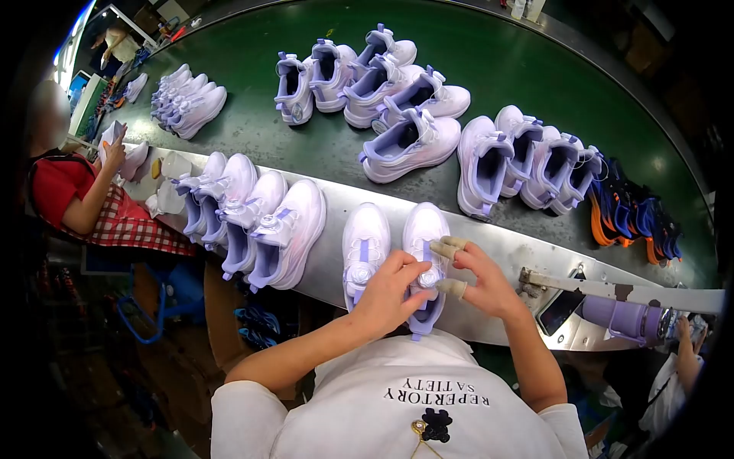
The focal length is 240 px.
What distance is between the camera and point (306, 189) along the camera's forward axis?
0.433 m

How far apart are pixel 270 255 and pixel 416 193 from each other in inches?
12.53

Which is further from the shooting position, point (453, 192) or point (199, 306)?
point (199, 306)

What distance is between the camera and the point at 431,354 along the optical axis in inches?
10.87

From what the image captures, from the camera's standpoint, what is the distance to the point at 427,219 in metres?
0.394

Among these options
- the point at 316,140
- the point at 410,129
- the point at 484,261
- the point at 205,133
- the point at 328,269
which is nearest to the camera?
the point at 484,261

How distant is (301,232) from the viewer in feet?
1.342

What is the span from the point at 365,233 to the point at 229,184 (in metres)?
0.309

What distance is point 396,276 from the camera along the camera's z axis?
28.1 centimetres

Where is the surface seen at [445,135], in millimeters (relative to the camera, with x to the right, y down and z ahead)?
(143, -173, 438)

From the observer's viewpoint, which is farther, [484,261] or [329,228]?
[329,228]

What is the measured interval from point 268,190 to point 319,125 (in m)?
0.208

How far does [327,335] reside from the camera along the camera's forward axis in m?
0.254

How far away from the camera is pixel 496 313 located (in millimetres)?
264

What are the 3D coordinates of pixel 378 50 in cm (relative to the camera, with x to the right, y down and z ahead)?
(0.9, -40.6, 44.9)

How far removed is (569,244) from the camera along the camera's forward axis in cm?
41.4

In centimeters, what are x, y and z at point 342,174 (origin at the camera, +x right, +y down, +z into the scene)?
(-6.7, -10.2, 49.1)

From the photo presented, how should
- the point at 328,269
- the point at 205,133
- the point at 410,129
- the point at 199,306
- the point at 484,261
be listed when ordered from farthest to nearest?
the point at 199,306, the point at 205,133, the point at 328,269, the point at 410,129, the point at 484,261

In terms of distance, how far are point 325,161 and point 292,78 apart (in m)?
0.237

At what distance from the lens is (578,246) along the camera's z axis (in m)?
0.411

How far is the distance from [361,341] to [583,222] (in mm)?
595

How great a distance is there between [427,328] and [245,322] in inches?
31.97

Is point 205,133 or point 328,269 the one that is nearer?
point 328,269
